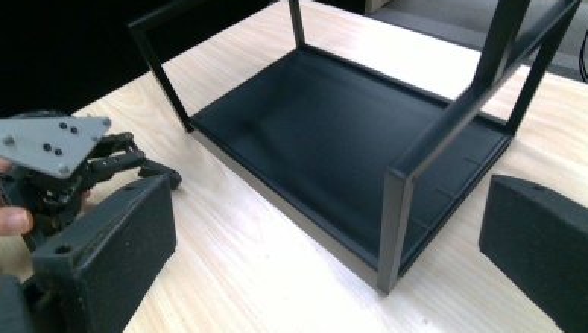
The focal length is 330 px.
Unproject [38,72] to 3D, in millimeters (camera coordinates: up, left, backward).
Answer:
(311, 842, -1090)

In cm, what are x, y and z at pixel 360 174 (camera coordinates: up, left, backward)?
(-0.7, -6.0, -29.4)

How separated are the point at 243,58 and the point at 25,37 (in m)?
0.96

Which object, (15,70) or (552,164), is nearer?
(552,164)

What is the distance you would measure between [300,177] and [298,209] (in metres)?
0.04

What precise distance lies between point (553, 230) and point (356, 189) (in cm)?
21.3

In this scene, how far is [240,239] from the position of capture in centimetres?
28.6

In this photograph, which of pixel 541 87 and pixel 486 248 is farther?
pixel 541 87

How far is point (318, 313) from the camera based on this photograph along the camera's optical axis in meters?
0.23

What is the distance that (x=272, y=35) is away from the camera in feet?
1.73

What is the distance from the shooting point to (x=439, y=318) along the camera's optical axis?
0.722 feet

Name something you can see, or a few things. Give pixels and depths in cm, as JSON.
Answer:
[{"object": "empty bottom shelf", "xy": [333, 136], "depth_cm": 33.1}]

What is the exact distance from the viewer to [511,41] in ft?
0.48

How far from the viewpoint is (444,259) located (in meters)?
0.25

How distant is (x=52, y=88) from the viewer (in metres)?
1.14

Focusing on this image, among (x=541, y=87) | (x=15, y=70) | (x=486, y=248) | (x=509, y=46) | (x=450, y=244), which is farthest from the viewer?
(x=15, y=70)

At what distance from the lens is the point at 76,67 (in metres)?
1.16

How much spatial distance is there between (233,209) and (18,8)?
114.6 centimetres
